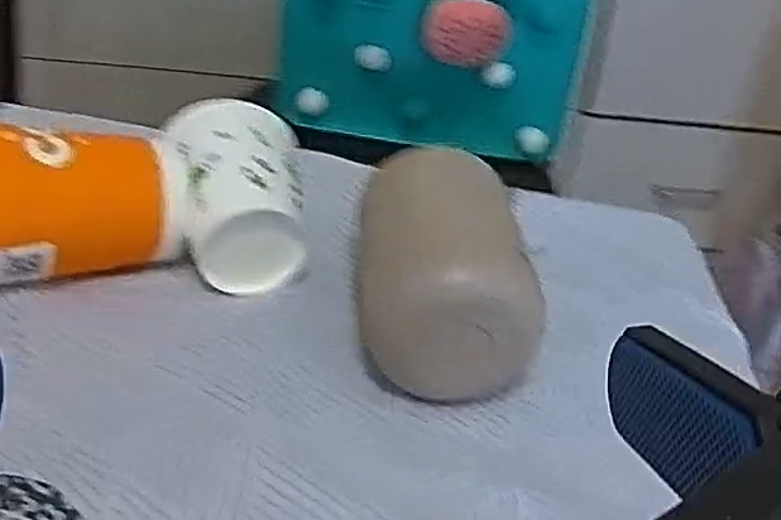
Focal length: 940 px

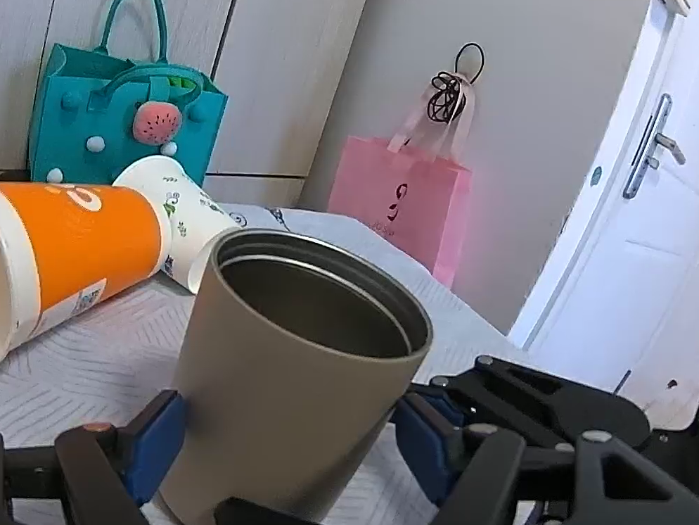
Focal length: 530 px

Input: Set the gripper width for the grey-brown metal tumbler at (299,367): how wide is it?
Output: 6.4cm.
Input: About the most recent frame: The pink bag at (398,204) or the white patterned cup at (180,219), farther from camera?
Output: The pink bag.
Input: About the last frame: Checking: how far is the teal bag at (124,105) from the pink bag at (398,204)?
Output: 56.5cm.
